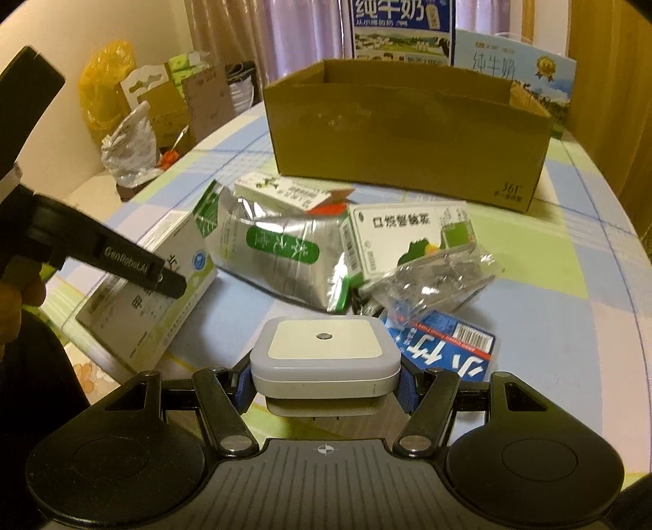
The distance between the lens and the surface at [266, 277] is 24.8 centimetres.
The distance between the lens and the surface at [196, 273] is 23.3 centimetres.
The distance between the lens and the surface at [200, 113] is 110.0 centimetres.
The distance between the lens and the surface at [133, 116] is 87.8 centimetres.
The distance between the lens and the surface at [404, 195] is 35.0 centimetres.
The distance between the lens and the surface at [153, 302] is 18.9 centimetres.
